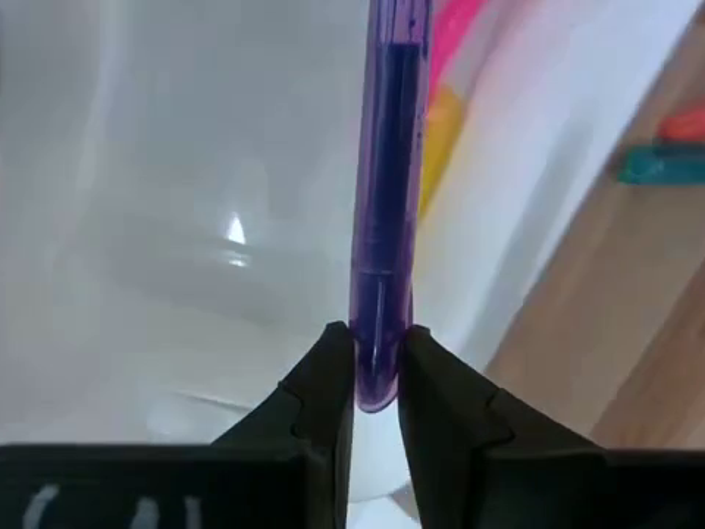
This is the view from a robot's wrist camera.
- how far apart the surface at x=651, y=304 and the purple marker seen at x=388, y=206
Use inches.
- The distance is about 6.5 in.
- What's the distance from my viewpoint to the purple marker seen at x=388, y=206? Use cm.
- 9.1 cm from the camera.
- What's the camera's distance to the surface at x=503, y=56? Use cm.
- 16.9 cm.
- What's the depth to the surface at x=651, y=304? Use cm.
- It's 20.2 cm away.
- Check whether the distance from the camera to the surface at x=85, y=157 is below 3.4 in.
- nope
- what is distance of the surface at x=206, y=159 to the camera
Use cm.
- Close to 18.7 cm.
